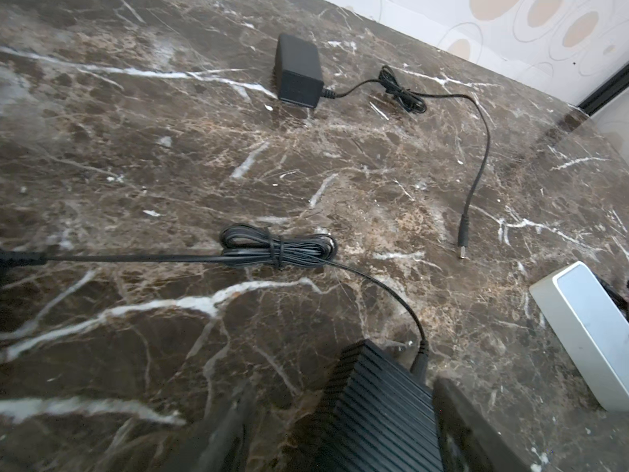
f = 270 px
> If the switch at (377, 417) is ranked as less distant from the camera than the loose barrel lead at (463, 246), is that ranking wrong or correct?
Correct.
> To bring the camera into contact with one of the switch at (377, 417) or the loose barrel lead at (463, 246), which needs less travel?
The switch.
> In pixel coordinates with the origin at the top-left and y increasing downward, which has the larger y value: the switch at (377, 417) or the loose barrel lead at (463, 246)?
The switch.
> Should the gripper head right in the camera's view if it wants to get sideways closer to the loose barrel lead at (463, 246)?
Yes.
